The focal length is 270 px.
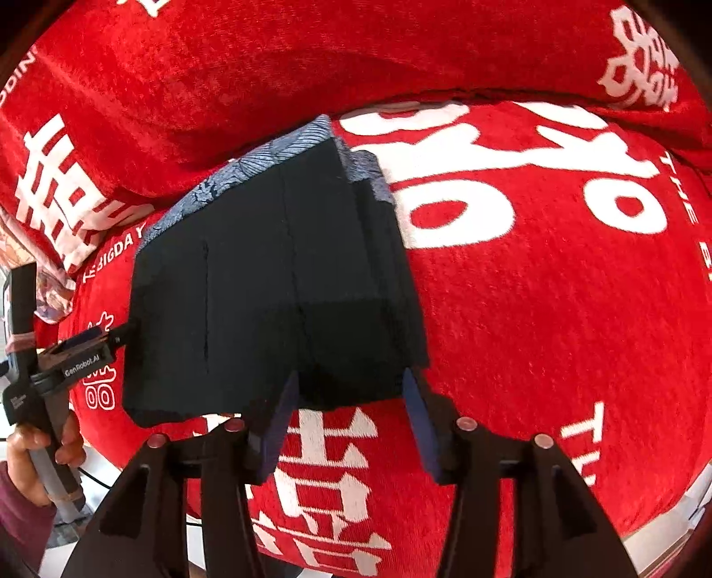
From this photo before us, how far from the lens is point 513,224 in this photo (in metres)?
0.17

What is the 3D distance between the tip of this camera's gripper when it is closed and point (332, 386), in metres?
0.01

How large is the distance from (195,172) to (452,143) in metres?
0.32

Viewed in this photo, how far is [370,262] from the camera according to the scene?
140 mm

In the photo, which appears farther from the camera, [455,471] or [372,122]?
[372,122]

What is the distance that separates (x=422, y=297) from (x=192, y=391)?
180 mm

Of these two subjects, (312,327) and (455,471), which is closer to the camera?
(455,471)

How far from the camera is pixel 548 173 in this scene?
0.17 meters

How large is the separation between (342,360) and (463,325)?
9.0cm

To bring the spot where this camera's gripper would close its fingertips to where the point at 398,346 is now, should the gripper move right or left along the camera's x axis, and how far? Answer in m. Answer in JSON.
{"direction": "right", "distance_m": 0.023}

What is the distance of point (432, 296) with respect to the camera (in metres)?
0.18

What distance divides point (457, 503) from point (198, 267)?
211mm

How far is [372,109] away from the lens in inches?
9.40

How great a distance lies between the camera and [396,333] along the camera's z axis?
5.36 inches

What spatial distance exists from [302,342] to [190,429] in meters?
0.21

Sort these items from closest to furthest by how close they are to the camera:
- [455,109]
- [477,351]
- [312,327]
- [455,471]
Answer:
[455,471] → [312,327] → [477,351] → [455,109]

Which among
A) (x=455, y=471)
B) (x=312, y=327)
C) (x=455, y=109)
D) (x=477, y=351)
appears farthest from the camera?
(x=455, y=109)

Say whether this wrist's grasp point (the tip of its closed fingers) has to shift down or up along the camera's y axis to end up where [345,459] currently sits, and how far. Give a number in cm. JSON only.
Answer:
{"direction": "down", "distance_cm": 8.1}

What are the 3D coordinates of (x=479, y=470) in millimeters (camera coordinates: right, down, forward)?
(33, 42, 53)

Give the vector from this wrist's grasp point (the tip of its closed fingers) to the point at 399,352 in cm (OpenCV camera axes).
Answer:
(2.3, -1.1, 0.3)

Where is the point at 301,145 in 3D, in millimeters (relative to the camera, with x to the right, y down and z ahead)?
(-33, -105, 160)

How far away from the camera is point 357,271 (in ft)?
0.46

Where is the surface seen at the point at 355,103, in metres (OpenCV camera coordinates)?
(0.006, -0.206, 0.229)

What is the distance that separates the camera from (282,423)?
0.298 ft

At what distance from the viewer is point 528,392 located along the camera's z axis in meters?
0.15

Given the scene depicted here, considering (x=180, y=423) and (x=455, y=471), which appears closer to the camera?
(x=455, y=471)

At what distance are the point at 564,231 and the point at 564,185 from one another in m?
0.05
